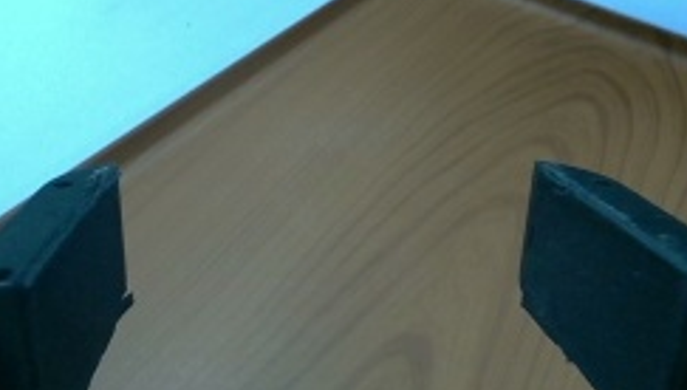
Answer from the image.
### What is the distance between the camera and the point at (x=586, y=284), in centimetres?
9 centimetres

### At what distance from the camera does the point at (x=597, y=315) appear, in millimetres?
90 millimetres

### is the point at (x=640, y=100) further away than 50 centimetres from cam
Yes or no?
No

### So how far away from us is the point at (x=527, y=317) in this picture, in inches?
9 inches

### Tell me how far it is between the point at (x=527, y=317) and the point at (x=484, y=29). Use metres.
0.20 metres

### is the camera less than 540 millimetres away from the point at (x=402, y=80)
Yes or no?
Yes

